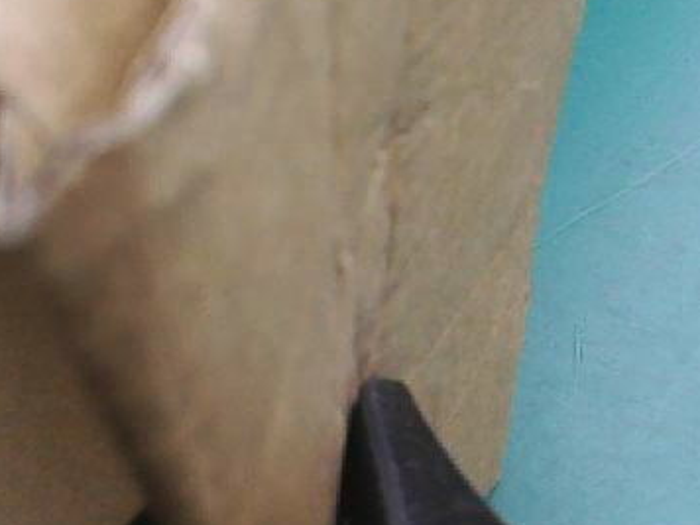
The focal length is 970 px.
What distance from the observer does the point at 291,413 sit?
79mm

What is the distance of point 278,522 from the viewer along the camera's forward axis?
0.080 metres

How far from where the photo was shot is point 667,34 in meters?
0.282

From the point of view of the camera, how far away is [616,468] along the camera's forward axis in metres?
0.227

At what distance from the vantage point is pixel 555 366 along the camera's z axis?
0.239 m

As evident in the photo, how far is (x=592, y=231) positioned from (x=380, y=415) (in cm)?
16.2

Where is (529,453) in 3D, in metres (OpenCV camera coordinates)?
(0.041, 0.044, 0.231)

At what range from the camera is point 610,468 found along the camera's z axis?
0.227 metres

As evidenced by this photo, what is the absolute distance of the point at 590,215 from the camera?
0.258 m

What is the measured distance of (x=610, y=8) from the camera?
11.40 inches

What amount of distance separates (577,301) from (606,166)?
0.136 ft

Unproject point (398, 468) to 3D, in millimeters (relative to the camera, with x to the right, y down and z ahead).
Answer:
(5, 20, 97)

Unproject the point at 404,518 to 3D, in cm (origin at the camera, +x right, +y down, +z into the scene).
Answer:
(0.5, 2.2, 8.8)

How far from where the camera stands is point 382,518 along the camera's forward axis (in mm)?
89
